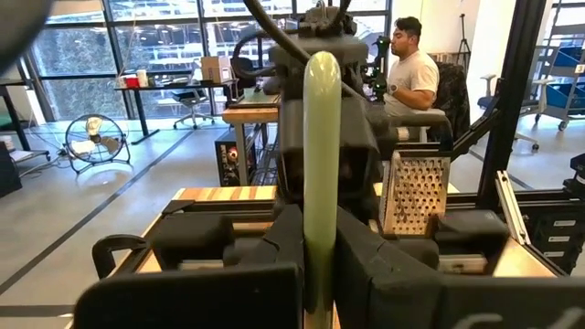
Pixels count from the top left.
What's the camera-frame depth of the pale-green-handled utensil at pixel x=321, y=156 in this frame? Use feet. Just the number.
0.2
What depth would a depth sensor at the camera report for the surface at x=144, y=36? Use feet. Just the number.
14.6
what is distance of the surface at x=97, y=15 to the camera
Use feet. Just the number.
14.2
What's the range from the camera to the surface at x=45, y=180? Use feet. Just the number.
10.4
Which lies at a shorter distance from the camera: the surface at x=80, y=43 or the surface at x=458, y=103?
surface at x=458, y=103
